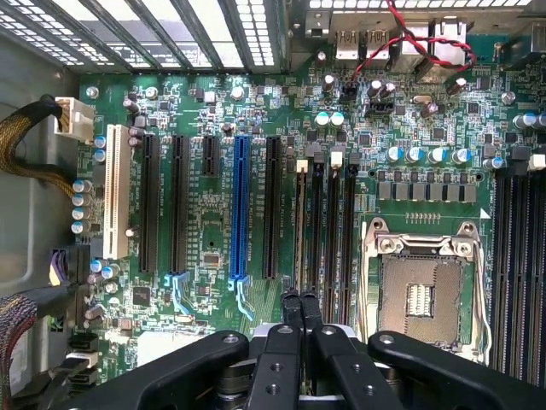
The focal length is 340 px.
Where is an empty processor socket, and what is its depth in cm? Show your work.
Pixel: (422, 294)
Endpoints: (381, 297), (458, 301)
Size in the image = √((458 - 381)² + (301 - 297)²) = 77 px
Actual size ≈ 4.8 cm
Depth = focal length × actual size / size in the image = 340 × 4.8 / 77 = 21.2 cm
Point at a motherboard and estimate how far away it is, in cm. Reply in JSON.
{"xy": [205, 214], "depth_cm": 22.3}
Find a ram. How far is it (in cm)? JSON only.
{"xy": [300, 221], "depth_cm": 21.4}
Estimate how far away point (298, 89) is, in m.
0.218
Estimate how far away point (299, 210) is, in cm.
21.4
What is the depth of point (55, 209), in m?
0.217
